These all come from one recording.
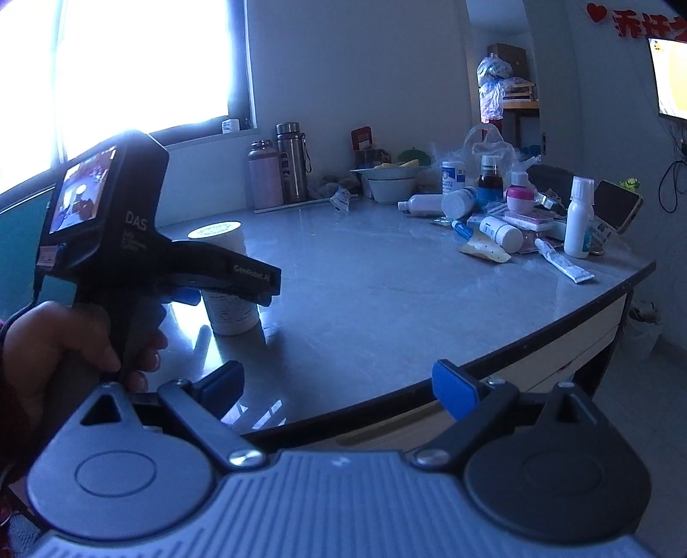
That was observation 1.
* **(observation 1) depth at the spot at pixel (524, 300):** 27.1 centimetres.
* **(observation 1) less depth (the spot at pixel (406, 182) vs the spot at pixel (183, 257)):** The spot at pixel (183, 257).
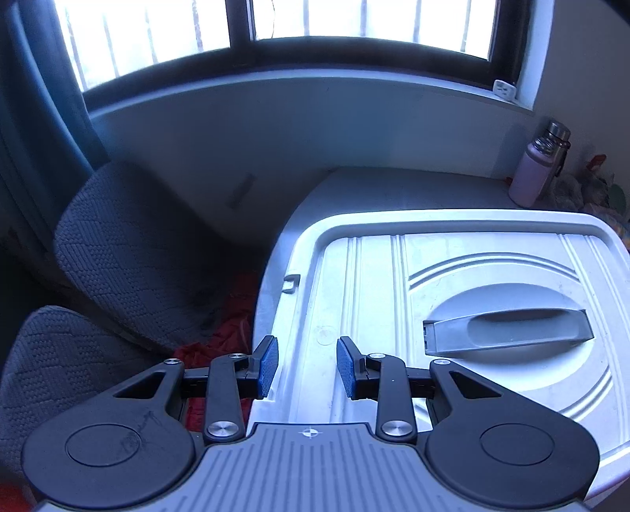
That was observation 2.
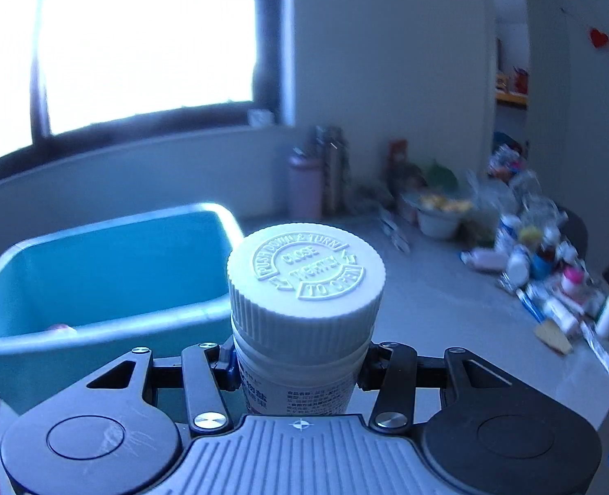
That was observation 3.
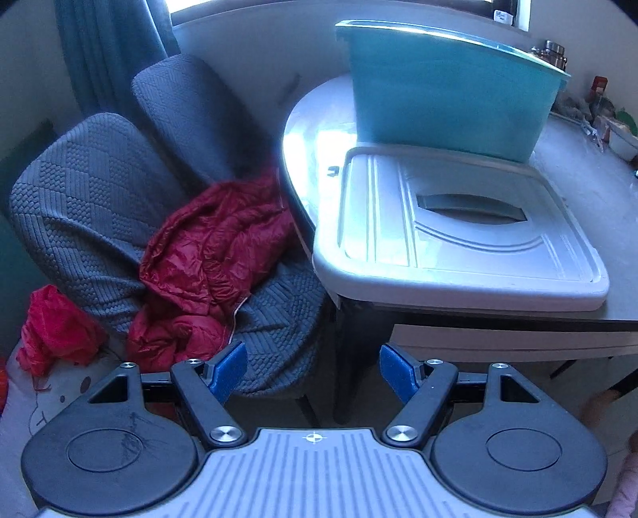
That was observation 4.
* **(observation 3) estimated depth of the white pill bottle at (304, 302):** 7.7 centimetres.
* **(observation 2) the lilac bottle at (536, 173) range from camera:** 56.6 centimetres.
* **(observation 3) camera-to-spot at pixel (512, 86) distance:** 256.6 centimetres.
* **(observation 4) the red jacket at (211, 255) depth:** 61.4 centimetres.
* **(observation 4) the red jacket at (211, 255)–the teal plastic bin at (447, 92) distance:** 53.3 centimetres.
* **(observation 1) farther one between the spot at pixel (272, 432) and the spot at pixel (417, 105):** The spot at pixel (417, 105).
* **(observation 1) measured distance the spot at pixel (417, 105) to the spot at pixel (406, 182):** 46.0 centimetres.
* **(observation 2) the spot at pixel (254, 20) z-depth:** 56.1 centimetres.
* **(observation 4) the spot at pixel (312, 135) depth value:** 44.1 centimetres.
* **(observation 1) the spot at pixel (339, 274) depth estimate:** 36.0 centimetres.
